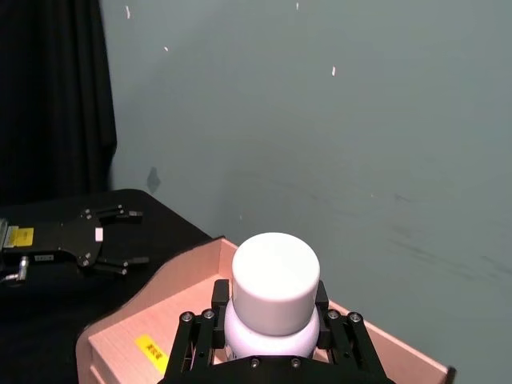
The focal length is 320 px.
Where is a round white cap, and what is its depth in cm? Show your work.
Pixel: (276, 267)
Opposite edges: (276, 233), (276, 335)
Apparent size = 335 - 233 = 102 px
Real size ≈ 4.1 cm
Depth = focal length * real size / apparent size = 320 * 4.1 / 102 = 12.9 cm
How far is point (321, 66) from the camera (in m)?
0.445
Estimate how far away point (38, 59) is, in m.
0.841
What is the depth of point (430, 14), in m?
0.342
